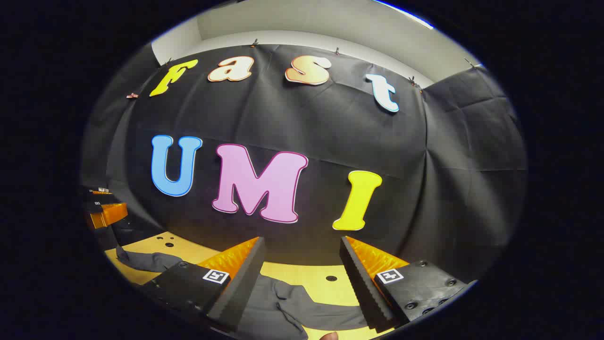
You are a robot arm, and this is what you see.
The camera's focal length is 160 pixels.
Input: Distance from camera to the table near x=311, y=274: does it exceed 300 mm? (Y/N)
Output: Y
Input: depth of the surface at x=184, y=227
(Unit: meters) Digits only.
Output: 0.525
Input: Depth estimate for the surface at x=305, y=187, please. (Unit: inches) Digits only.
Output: 21.7
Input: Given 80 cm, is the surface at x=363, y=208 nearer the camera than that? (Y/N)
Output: Y
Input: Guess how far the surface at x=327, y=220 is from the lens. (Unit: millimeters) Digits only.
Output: 585
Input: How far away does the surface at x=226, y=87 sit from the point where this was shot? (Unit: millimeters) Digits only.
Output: 489
